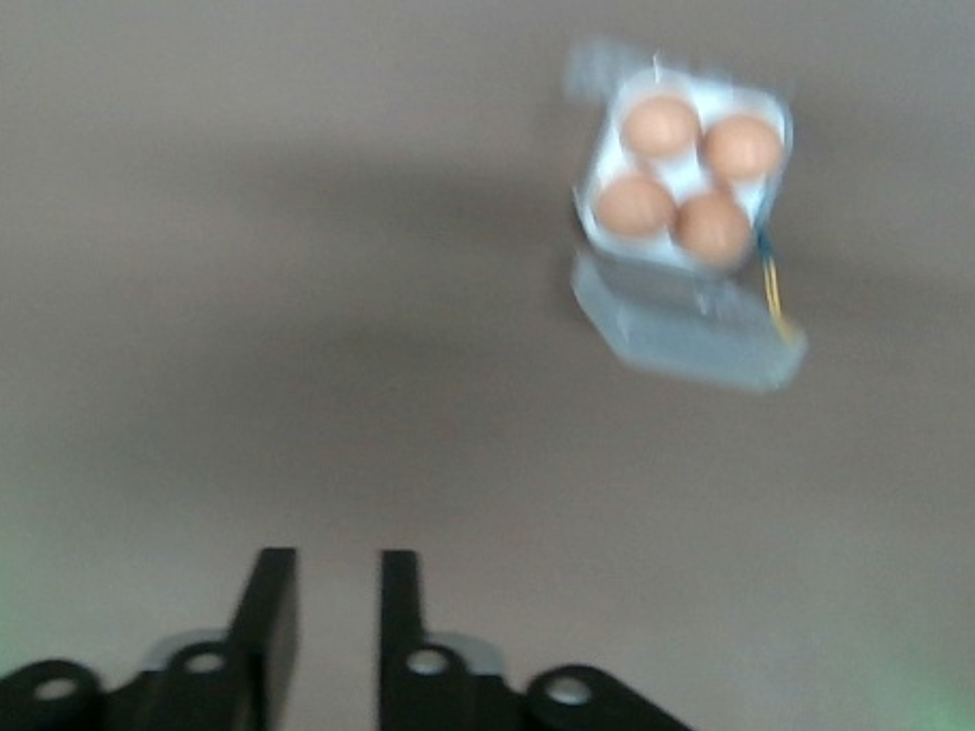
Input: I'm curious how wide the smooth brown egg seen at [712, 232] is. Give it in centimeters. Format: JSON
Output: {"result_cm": 4.2}
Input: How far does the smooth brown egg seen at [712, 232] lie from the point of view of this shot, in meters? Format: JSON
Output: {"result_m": 0.453}
